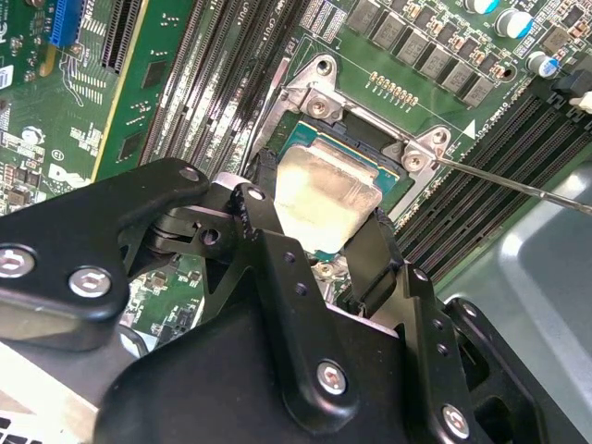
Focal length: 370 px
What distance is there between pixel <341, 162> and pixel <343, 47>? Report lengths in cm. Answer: Somewhere around 4.2 cm.
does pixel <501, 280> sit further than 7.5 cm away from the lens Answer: yes
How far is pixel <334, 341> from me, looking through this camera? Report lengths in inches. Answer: Pixel <334, 341> sits about 2.7 in away.
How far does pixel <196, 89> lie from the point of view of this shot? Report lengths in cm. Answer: 14.0 cm.
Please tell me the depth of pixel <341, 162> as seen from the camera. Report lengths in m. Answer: That's 0.145 m.
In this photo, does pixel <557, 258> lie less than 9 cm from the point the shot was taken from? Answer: no
